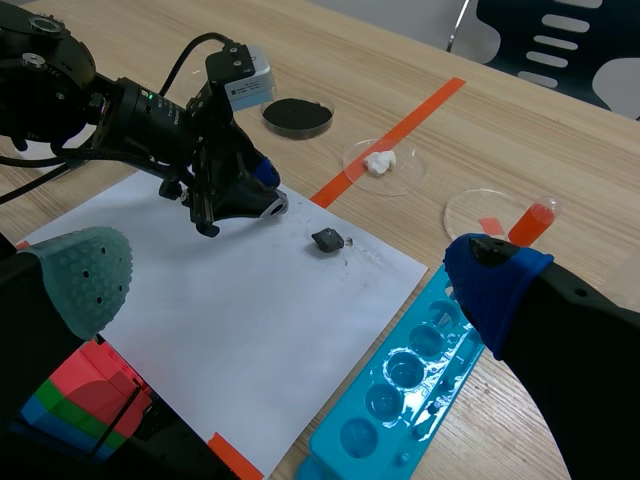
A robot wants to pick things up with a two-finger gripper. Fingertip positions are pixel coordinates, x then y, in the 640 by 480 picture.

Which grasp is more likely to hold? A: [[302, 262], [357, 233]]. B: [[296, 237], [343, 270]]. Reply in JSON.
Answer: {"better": "A", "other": "slips"}

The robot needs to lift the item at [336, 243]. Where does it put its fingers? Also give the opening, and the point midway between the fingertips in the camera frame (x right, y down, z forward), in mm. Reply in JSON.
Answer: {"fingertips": [[304, 230], [352, 260]], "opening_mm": 55, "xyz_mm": [1, 6, 359]}

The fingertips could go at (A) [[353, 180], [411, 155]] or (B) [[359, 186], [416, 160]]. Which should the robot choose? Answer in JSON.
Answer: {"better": "A", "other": "slips"}

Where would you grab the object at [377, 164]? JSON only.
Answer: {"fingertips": [[369, 186], [389, 146]]}

